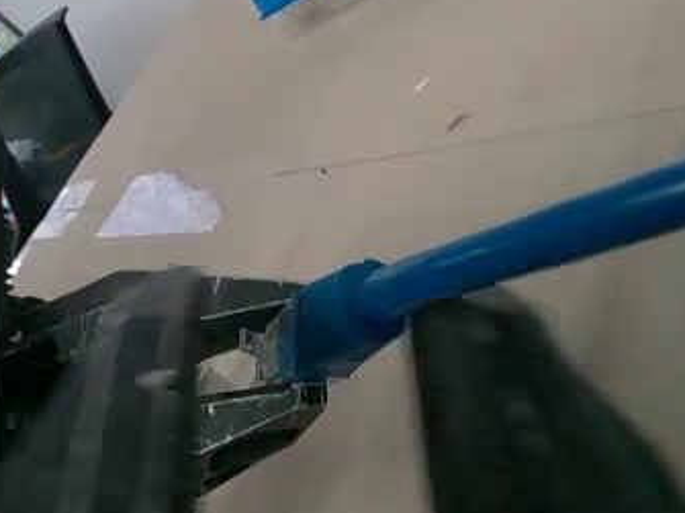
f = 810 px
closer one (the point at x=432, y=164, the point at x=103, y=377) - the point at x=103, y=377
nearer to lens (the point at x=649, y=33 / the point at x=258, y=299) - the point at x=258, y=299
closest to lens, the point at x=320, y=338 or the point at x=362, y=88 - the point at x=320, y=338
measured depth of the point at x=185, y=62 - 27 inches
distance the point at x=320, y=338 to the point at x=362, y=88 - 15 inches
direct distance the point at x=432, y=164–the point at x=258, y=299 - 10 inches
